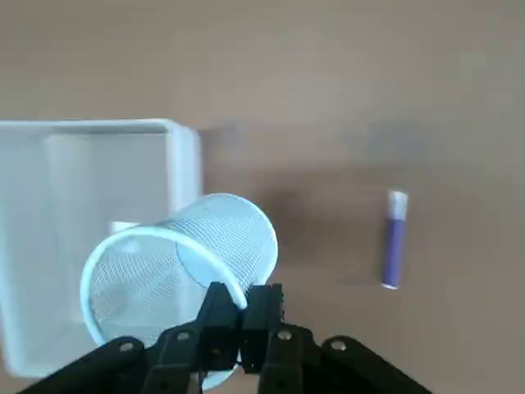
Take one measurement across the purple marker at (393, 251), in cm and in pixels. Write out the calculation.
Physical size ≈ 13.5 cm
Edge pixels: (391, 289), (398, 191)
Size in pixels = √((398 − 391)² + (289 − 191)²) = 98 px
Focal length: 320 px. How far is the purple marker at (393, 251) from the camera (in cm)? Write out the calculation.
Depth = focal length × physical size ÷ size in pixels = 320 × 13.5 ÷ 98 = 44.1 cm
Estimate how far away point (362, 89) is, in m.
0.383
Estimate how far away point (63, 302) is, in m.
0.488
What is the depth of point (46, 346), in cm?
45.3
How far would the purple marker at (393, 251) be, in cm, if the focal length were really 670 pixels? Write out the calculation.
Depth = focal length × physical size ÷ size in pixels = 670 × 13.5 ÷ 98 = 92.3 cm
